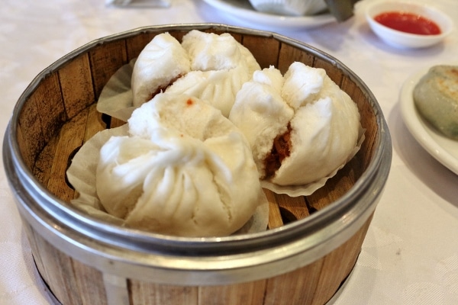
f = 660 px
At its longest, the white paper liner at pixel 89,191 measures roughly 9.3 cm.
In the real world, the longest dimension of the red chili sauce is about 4.8 cm.
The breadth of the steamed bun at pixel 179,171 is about 6.8 cm.
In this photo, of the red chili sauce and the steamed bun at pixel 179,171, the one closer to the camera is the steamed bun.
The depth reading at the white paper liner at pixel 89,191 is 29.6 cm.
